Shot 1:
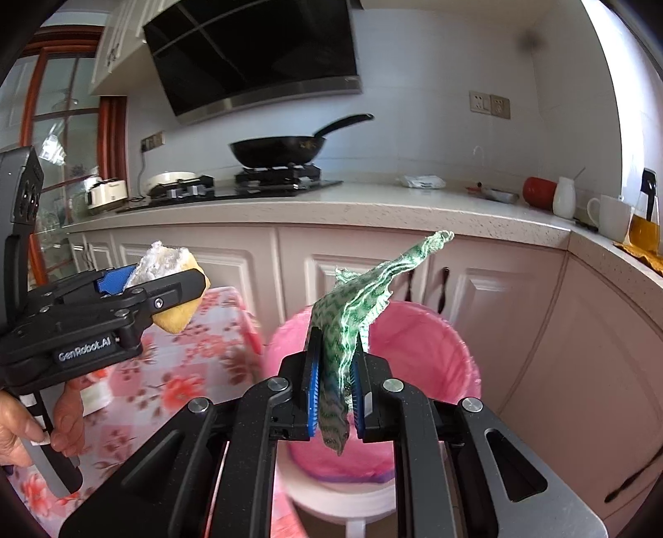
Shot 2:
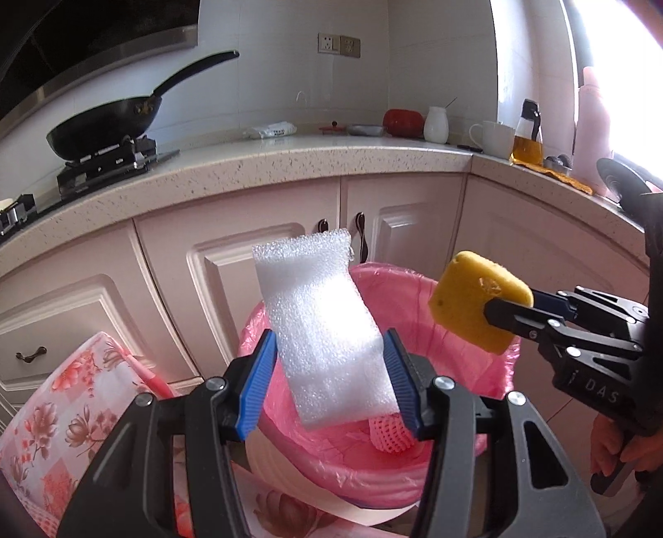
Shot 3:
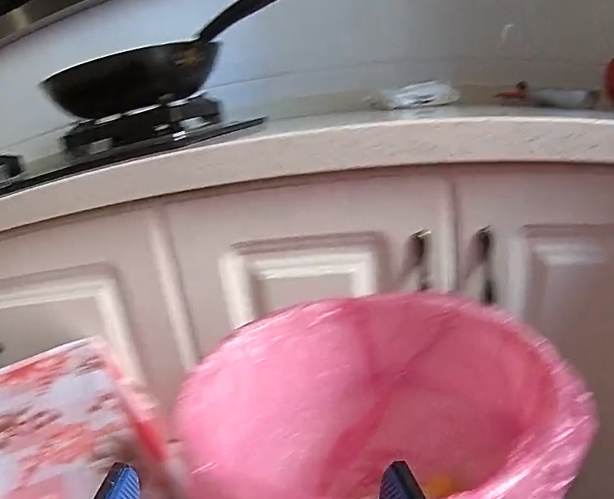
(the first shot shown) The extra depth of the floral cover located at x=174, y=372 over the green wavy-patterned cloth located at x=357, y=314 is 21.4 centimeters.
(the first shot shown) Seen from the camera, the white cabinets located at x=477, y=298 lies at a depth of 43.7 centimeters.
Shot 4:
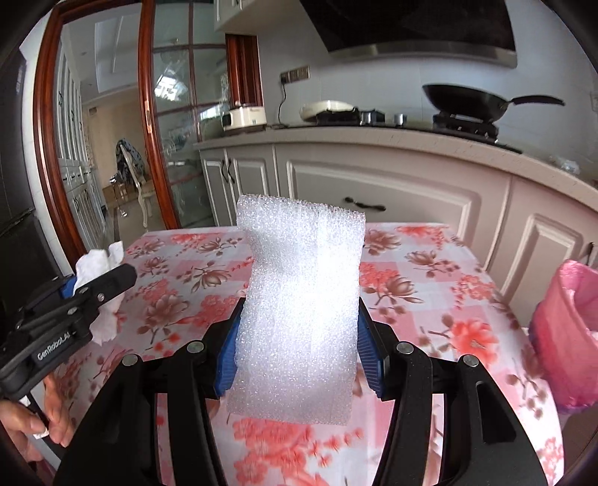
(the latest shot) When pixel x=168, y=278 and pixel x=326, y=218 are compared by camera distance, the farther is pixel x=168, y=278.
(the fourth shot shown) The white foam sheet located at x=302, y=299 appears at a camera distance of 9.5 centimeters.
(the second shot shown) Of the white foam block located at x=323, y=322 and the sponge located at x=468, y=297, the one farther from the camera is the sponge.
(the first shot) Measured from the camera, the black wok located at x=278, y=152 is 62.6 centimeters away.
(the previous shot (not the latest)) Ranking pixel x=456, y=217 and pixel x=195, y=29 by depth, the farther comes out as pixel x=195, y=29.
